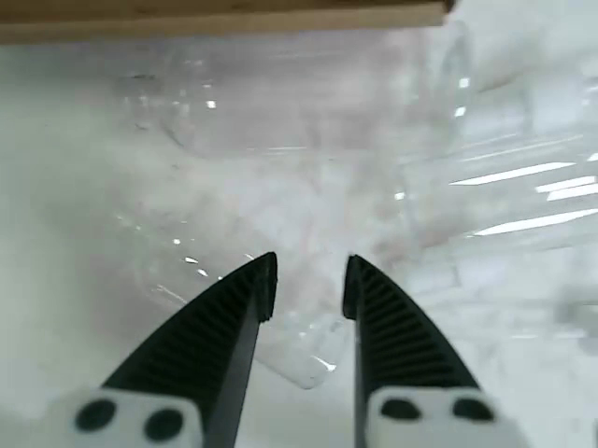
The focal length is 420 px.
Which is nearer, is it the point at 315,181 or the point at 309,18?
the point at 309,18

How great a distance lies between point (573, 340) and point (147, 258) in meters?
0.21

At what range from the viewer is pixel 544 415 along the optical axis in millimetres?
236

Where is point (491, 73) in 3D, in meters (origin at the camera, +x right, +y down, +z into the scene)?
(0.068, -0.056, 0.157)

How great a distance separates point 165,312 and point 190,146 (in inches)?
3.36

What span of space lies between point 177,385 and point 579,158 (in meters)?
0.17

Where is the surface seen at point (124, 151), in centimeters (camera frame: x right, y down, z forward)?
(-7.4, -3.0, 17.2)

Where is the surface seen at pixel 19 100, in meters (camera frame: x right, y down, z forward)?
(-0.111, -0.048, 0.163)

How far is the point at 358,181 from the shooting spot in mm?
176

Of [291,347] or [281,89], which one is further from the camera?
[291,347]

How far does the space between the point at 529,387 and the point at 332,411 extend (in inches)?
4.22

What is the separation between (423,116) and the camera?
6.47 inches

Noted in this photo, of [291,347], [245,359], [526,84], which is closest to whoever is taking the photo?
[245,359]

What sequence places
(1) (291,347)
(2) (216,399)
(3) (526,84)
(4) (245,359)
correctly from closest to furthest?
(2) (216,399) → (4) (245,359) → (3) (526,84) → (1) (291,347)

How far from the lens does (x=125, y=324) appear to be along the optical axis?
0.21 meters

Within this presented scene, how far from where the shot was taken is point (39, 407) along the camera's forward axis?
23.2 centimetres

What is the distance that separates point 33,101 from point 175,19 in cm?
7.7

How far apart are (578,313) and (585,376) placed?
0.04m

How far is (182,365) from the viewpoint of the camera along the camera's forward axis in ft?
0.29

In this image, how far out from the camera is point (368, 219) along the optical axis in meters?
0.18

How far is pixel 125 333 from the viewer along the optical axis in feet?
0.69

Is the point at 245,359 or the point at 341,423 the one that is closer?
the point at 245,359

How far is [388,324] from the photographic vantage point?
0.11 m
